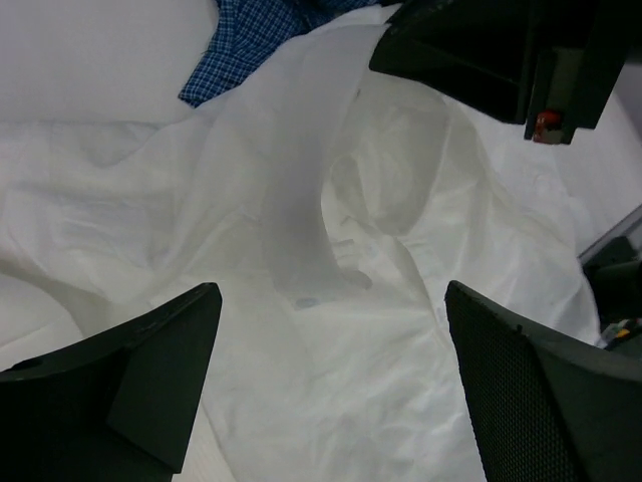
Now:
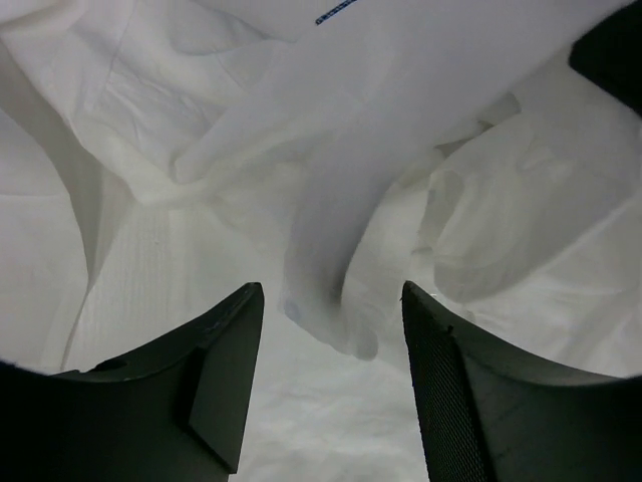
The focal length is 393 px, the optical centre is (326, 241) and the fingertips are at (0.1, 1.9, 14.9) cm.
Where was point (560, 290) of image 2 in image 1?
[444, 199]
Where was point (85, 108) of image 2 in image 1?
[55, 242]
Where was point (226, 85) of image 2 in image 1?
[152, 177]
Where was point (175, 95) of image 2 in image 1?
[117, 202]
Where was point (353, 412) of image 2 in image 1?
[366, 361]
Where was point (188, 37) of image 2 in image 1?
[103, 153]
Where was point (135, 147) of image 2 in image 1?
[111, 255]
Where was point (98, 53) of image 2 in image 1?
[43, 197]
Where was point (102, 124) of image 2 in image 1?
[73, 249]
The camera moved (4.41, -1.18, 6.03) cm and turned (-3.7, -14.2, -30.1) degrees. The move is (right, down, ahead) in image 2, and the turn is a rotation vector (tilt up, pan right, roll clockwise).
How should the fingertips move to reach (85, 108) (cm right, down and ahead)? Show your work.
Match in image 1: (55, 242)
Lens distortion: small
Without the rotation = (55, 242) rotated by (3.7, 14.2, 30.1) degrees = (211, 121)
Disparity in x = 211 - 85 = 126 px
Pixels from centre = 211 - 326 = -115 px
Depth = (focal length * move right - pixels from centre * move ahead) / disparity = (393 * 4.41 - (-115) * 6.03) / 126 = (1733.13 - (-693.45)) / 126 = 2426.58 / 126 = 19.3 cm
Right of the camera: about -12.0 cm
Down from the camera: about -6.6 cm
From the fingertips = (right, down, depth) - fingertips = (-12.0, -6.6, 19.3) - (0.1, 1.9, 14.9) = (-12.1, -8.5, 4.4) cm
Would the fingertips close on that exact spot? no
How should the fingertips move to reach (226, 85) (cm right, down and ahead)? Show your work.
Match in image 1: (152, 177)
Lens distortion: small
Without the rotation = (152, 177) rotated by (3.7, 14.2, 30.1) degrees = (311, 105)
Disparity in x = 311 - 226 = 85 px
Pixels from centre = 311 - 326 = -15 px
Depth = (focal length * move right - pixels from centre * move ahead) / disparity = (393 * 4.41 - (-15) * 6.03) / 85 = (1733.13 - (-90.45)) / 85 = 1823.58 / 85 = 21.5 cm
Right of the camera = (x - centre x) * depth / focal length = (226 - 326) * 21.5 / 393 = -5.5 cm
Down from the camera = (y - centre y) * depth / focal length = (85 - 241) * 21.5 / 393 = -8.5 cm
From the fingertips = (right, down, depth) - fingertips = (-5.5, -8.5, 21.5) - (0.1, 1.9, 14.9) = (-5.6, -10.4, 6.6) cm
Would the fingertips close on that exact spot? no
